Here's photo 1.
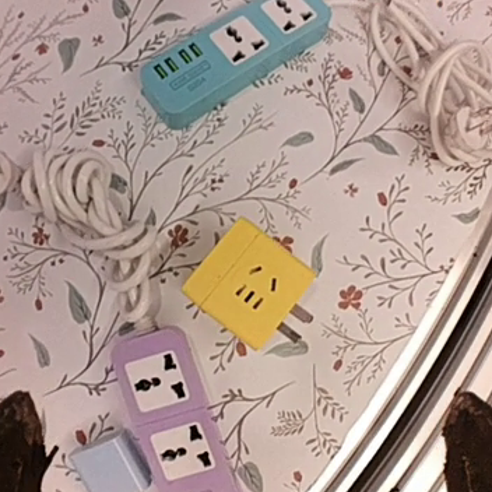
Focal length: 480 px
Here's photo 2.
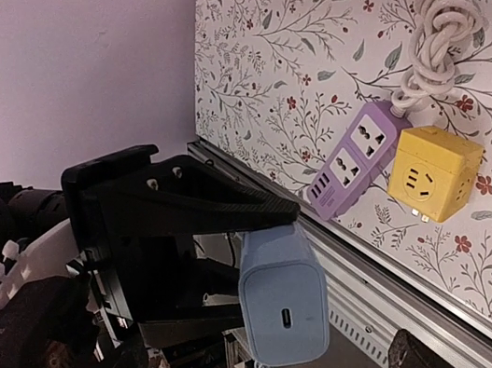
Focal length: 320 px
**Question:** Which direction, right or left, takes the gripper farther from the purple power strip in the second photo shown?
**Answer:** left

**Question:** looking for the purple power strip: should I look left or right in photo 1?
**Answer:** left

